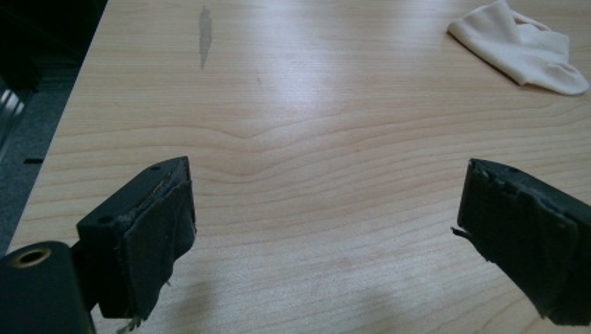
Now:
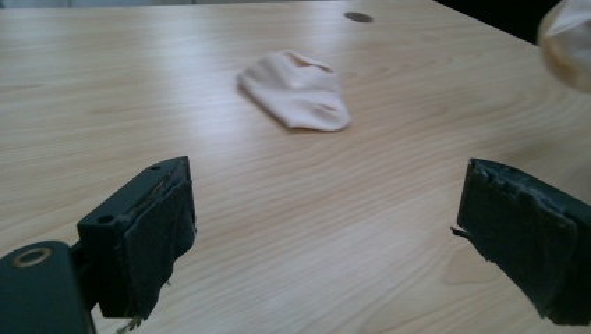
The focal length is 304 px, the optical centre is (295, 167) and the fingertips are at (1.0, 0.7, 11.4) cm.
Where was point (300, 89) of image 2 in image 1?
[527, 45]
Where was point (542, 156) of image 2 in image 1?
out of view
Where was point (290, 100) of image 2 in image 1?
[519, 55]
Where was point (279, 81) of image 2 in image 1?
[506, 33]
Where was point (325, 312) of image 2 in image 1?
out of view
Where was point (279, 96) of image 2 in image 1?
[505, 49]
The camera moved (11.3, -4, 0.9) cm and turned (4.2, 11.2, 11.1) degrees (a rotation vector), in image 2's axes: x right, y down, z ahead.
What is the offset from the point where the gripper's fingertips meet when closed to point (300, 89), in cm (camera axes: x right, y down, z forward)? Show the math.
Match in image 1: (527, 45)
Lens distortion: small
With the camera's turn undone = (527, 45) rotated by (-4.2, -11.2, -11.1) degrees = (419, 50)
Shift in x = 419 - 300 = 119 px
Pixels from centre = 419 - 295 = 124 px
Depth = (focal length * move right - pixels from centre * move ahead) / shift = (304 * 11.3 - 124 * 0.9) / 119 = (3435.2 - 111.6) / 119 = 3323.6 / 119 = 27.9 cm
Right of the camera = (x - centre x) * depth / focal length = (300 - 295) * 27.9 / 304 = 0.5 cm
Down from the camera = (y - centre y) * depth / focal length = (89 - 167) * 27.9 / 304 = -7.2 cm
From the fingertips = (right, down, depth) - fingertips = (0.5, -7.2, 27.9) - (1.0, 0.7, 11.4) = (-0.5, -7.9, 16.5) cm
Between the fingers? no
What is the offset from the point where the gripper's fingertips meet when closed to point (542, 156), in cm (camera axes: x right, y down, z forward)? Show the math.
Match in image 1: out of view, so can't triangulate
Estimated depth ~ 27.0 cm
Right of the camera ~ 22.2 cm
Down from the camera ~ -1.0 cm
From the fingertips = (right, down, depth) - fingertips = (22.2, -1.0, 27.0) - (1.0, 0.7, 11.4) = (21.2, -1.7, 15.6) cm
Between the fingers? no
